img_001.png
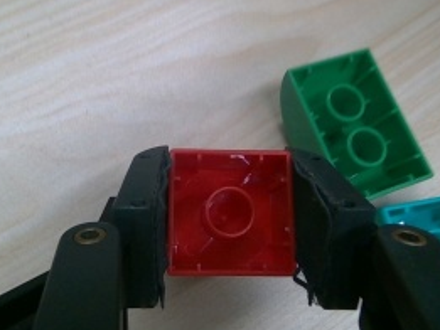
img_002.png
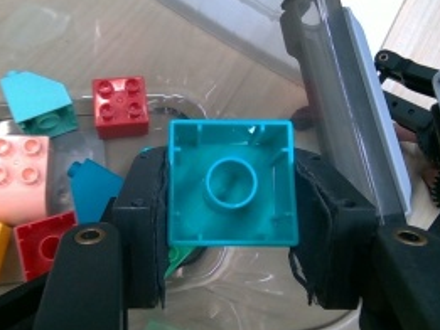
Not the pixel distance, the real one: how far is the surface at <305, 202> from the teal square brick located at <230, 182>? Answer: My estimate is 2.2 cm.
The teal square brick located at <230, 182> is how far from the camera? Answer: I'd say 10.3 cm.
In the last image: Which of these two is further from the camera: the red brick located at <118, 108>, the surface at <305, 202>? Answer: The red brick located at <118, 108>.
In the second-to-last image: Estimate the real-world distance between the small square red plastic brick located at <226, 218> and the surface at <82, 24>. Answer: approx 10.1 cm
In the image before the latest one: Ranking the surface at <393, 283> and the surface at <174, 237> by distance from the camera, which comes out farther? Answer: The surface at <174, 237> is further.
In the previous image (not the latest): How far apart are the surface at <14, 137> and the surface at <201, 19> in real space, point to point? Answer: Straight line: 8.6 cm.
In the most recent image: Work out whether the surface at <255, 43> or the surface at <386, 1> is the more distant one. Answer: Probably the surface at <386, 1>.
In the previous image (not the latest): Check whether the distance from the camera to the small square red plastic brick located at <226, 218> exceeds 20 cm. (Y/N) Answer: N
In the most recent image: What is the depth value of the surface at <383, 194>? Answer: I'd estimate 11.9 cm.
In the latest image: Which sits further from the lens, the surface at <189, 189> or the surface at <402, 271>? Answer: Farther: the surface at <189, 189>
